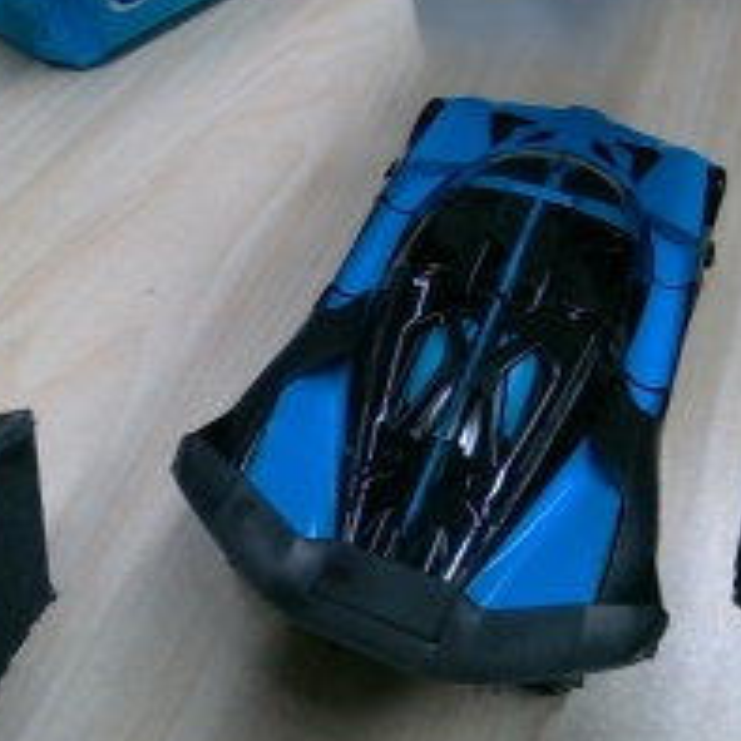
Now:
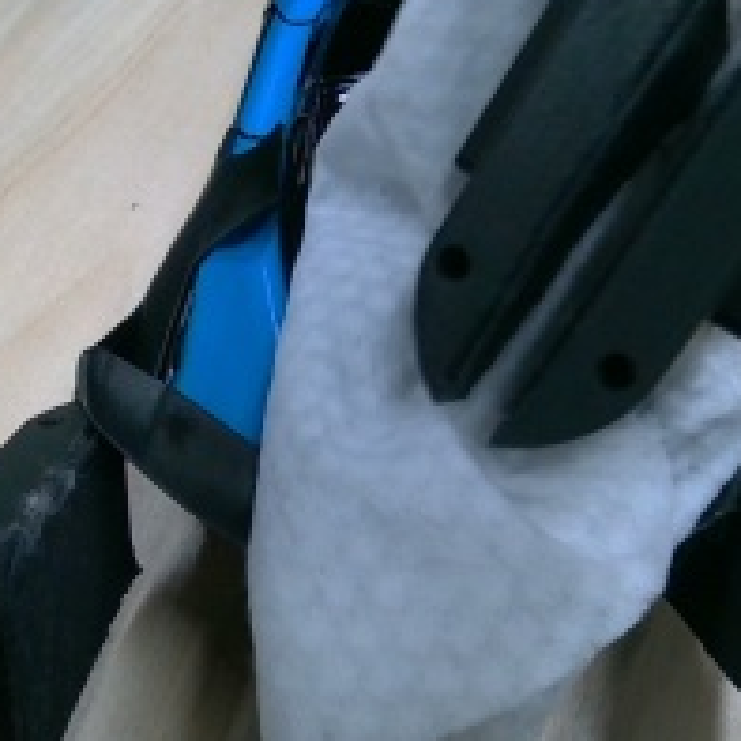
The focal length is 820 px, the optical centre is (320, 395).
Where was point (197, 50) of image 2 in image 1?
[209, 177]
